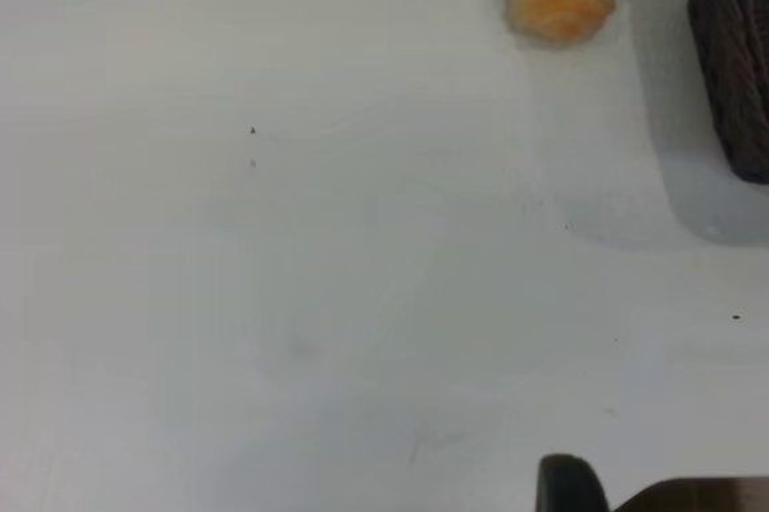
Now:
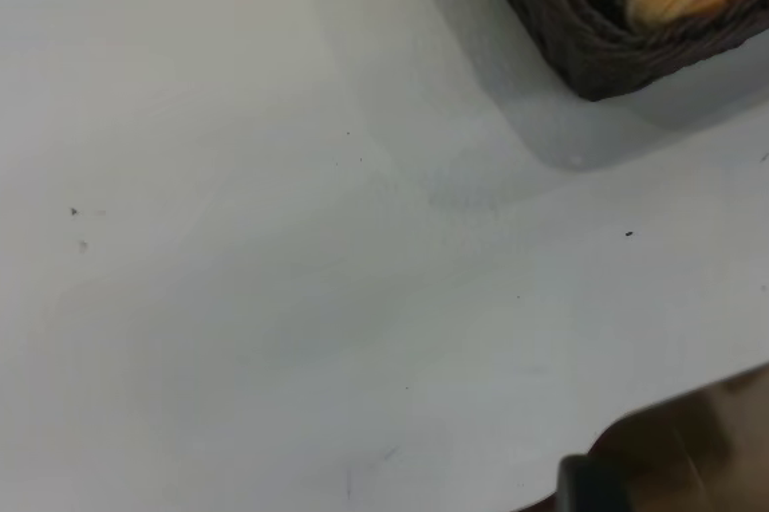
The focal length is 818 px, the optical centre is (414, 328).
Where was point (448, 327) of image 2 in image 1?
[544, 343]
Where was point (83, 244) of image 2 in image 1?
[253, 162]
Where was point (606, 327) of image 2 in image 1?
[685, 391]
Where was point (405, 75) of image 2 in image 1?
[582, 101]
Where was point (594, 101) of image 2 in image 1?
[746, 181]
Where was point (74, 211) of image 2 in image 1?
[253, 131]
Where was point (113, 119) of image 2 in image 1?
[311, 58]
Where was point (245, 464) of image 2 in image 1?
[332, 401]
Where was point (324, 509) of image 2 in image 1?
[386, 463]
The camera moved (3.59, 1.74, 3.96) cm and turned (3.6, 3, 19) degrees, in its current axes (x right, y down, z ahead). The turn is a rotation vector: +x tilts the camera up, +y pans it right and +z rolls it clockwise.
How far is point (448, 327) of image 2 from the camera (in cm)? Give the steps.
In image 1: (544, 343)
Lens distortion: small
With the camera's turn undone = (544, 343) rotated by (-3.6, -3, -19) degrees = (508, 357)
Parallax in x = 508 - 448 = 60 px
Pixels from centre = 508 - 414 = 94 px
Depth = (focal length × move right - pixels from centre × move ahead) / parallax = (818 × 3.59 - 94 × 3.96) / 60 = (2936.62 - 372.24) / 60 = 2564.38 / 60 = 42.7 cm
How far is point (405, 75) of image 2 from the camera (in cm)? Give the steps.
In image 1: (582, 101)
Lens distortion: small
With the camera's turn undone = (582, 101) rotated by (-3.6, -3, -19) degrees = (464, 122)
Parallax in x = 464 - 405 = 59 px
Pixels from centre = 464 - 414 = 50 px
Depth = (focal length × move right - pixels from centre × move ahead) / parallax = (818 × 3.59 - 50 × 3.96) / 59 = (2936.62 - 198) / 59 = 2738.62 / 59 = 46.4 cm
